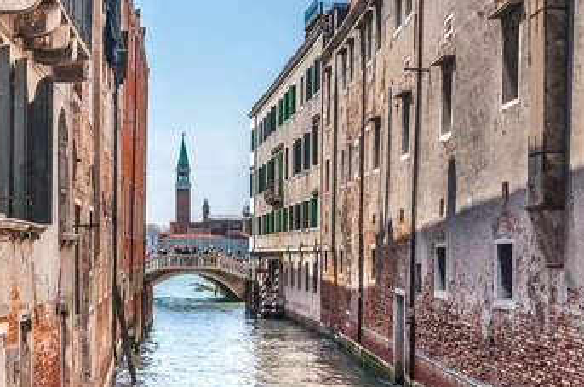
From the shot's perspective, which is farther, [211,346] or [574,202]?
[211,346]

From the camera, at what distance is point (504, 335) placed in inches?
482

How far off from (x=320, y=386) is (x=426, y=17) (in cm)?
721

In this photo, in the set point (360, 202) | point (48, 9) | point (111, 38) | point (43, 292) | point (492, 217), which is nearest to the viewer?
point (48, 9)

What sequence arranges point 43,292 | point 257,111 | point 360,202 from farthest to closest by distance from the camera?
point 257,111 → point 360,202 → point 43,292

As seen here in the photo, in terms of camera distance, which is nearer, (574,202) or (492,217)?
(574,202)

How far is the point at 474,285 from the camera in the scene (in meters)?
13.7

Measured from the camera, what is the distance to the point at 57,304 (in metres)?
10.2

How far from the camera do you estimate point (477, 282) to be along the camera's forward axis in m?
13.5

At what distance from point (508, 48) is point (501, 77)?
36 cm

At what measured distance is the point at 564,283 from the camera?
1037 centimetres

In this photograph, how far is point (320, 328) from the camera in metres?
29.7

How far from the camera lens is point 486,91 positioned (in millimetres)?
13275

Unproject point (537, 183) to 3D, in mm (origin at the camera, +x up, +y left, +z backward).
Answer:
(104, -2565, -10679)

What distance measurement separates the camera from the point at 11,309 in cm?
770

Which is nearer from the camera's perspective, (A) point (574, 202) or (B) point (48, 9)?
(B) point (48, 9)

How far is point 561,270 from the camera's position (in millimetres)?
10469

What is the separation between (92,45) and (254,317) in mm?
24575

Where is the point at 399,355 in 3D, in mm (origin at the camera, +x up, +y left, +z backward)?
(-3011, -1988, -18651)

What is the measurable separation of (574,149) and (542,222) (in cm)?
85

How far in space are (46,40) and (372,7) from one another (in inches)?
599

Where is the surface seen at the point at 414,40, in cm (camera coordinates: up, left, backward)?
(270, -215, -1787)

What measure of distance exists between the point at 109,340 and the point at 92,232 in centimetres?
507
